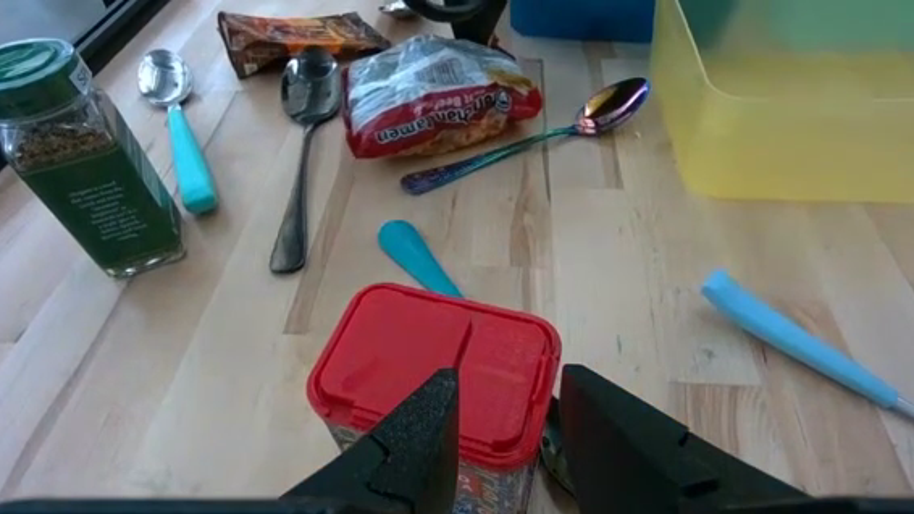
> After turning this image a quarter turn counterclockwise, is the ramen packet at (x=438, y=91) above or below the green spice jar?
above
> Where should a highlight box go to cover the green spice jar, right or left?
left
